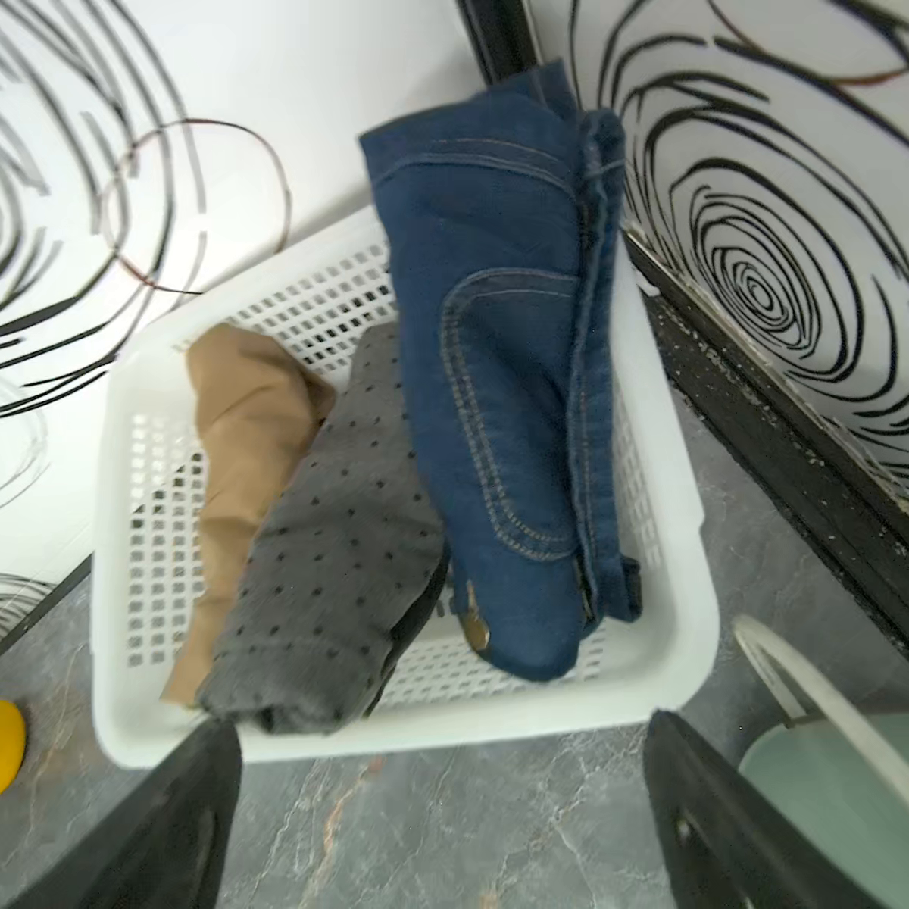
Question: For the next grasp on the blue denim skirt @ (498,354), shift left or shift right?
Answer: I'd say right.

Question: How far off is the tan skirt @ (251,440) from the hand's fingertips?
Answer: I estimate 28.5cm.

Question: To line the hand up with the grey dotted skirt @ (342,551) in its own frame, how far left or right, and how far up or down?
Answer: The gripper should go 5.2cm to the left and 6.9cm down.

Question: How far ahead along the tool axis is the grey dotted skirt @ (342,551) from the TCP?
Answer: It's 14.8cm.

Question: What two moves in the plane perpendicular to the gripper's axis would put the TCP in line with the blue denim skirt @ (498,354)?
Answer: To center the blue denim skirt @ (498,354) on the tool axis, the gripper moves 2.3cm to the right and 2.5cm up.

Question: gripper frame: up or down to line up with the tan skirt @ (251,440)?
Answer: In the end effector's frame, pointing straight at the tan skirt @ (251,440) requires the gripper to move down.

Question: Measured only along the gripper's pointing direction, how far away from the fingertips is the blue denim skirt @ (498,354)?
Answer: 15.4cm more.

